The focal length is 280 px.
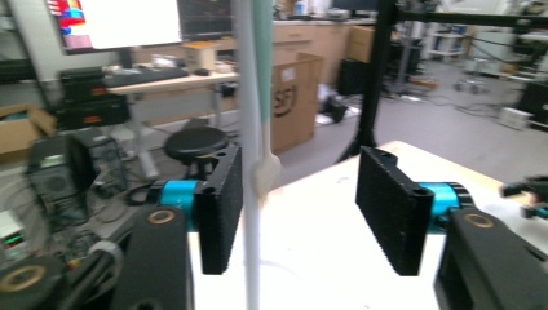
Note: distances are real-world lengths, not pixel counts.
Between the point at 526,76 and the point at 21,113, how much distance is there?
20.156ft

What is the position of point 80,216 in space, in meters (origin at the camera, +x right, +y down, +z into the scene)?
(-0.951, 0.301, 1.367)

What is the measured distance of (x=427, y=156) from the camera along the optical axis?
829 millimetres

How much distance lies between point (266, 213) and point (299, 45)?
2724mm

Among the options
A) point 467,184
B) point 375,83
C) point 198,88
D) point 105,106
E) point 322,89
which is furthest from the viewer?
point 322,89

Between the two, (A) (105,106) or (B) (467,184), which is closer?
(B) (467,184)

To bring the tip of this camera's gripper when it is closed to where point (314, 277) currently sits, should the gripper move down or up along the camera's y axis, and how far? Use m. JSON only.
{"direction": "down", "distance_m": 0.191}

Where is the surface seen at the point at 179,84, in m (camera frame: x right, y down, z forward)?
(-0.520, -0.385, 1.527)

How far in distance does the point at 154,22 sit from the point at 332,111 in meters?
1.727

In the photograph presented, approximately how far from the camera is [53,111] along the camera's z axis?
2264 millimetres

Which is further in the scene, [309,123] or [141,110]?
[309,123]

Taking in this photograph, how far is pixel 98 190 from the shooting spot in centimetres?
150.5

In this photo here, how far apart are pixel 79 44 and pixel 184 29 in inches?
21.33

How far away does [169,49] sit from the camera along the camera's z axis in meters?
1.935

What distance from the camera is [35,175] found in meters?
1.227

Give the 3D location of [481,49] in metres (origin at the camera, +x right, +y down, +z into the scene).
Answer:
(3.165, -1.613, 4.249)

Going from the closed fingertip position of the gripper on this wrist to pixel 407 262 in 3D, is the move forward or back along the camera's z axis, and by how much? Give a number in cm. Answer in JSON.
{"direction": "back", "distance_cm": 3.3}

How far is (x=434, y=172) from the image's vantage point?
751mm

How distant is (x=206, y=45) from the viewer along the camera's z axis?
5.508ft

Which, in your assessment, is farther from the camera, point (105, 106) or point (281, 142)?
point (105, 106)

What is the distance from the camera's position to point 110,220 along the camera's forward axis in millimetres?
1452

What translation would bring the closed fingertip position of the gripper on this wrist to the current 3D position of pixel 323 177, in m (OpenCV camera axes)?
(0.117, 0.050, 0.606)

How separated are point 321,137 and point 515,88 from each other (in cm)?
343.2

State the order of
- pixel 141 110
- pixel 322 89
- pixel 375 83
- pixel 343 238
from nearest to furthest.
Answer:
pixel 343 238
pixel 375 83
pixel 141 110
pixel 322 89

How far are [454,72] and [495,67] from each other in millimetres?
578

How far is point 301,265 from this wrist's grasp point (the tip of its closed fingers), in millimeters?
405

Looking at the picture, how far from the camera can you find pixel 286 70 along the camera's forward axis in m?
1.872
